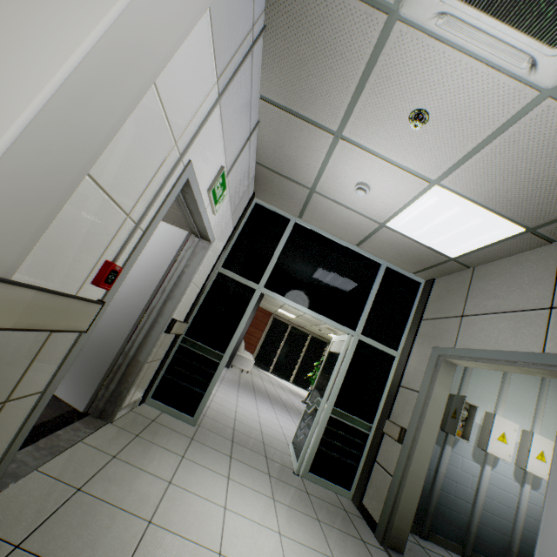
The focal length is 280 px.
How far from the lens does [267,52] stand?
2.13m

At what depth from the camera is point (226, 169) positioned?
8.55 ft

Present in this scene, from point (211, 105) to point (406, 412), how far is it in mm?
3831

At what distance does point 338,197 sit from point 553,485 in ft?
9.86

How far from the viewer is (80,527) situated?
1.54m

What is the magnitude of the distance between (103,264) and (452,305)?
3.82 metres

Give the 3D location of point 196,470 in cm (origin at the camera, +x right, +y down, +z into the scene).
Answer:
(-78, 182, 264)

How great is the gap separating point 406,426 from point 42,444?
3573mm

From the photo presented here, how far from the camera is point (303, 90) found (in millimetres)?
2299

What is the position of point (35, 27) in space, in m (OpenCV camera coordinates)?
(-0.72, -0.74, 0.82)

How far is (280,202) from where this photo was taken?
4160 millimetres

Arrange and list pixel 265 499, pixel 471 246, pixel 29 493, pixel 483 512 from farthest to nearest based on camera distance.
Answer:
pixel 483 512 → pixel 471 246 → pixel 265 499 → pixel 29 493

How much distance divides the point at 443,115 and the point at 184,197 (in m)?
2.03

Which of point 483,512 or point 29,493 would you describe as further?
point 483,512

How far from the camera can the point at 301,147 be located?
9.55 feet

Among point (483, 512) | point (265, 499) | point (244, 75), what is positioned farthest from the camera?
point (483, 512)

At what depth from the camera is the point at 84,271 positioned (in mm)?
1346

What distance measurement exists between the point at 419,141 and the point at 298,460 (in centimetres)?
404

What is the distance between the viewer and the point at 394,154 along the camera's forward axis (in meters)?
2.48

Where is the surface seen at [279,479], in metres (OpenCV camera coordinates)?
(0.02, 2.37, 3.29)

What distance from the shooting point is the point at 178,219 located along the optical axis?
13.4ft

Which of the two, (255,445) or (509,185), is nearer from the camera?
(509,185)

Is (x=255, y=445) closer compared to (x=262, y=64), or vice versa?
(x=262, y=64)
